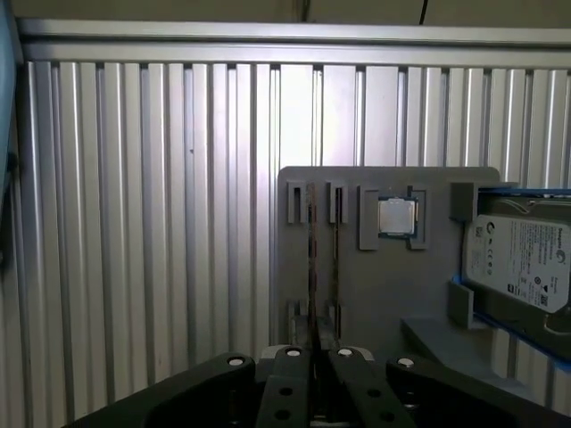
Prompt: Test: the square processor chip width greater than 70 mm? (Y/N)
Response: N.

Prompt: I'd like the distance from the camera to the square processor chip. In mm, please. Number only.
Response: 315

